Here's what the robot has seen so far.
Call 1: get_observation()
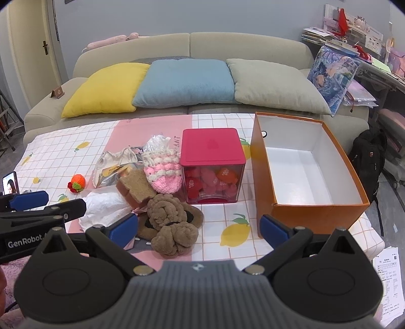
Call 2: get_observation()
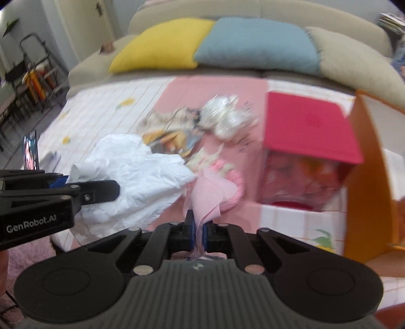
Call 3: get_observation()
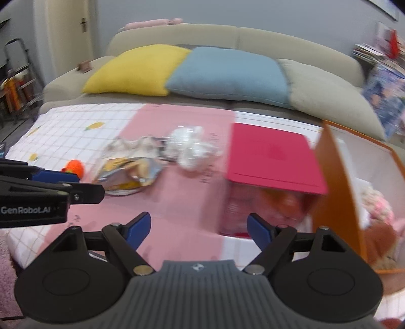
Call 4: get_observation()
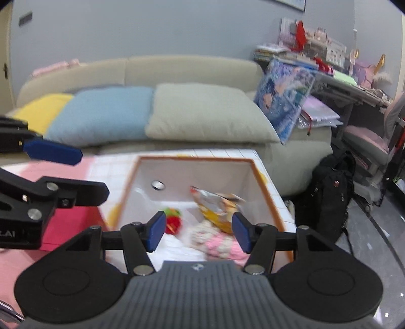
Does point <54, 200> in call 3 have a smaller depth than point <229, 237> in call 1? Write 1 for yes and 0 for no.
1

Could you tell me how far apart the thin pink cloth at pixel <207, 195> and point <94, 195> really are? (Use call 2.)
About 8.3 cm

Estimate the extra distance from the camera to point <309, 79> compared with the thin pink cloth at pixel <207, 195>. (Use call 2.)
About 35.3 cm

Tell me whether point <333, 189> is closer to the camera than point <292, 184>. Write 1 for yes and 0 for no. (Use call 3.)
0

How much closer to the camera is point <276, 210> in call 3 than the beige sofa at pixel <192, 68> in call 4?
88.8 cm

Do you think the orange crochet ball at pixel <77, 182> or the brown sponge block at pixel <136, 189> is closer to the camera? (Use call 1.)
The brown sponge block

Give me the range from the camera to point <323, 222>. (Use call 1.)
About 28.2 cm

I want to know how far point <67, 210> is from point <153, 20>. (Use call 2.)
About 145.7 cm

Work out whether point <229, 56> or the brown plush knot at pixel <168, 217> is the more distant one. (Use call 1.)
Point <229, 56>

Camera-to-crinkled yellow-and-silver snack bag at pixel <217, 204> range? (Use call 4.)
About 30.0 cm

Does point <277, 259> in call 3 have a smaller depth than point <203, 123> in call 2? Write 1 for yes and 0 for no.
1

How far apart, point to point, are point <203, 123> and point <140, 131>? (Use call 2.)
About 13.7 cm

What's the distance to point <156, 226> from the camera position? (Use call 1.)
About 32.6 cm

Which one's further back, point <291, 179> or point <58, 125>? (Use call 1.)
Point <58, 125>

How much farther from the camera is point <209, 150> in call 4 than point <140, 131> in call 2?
19.2 cm

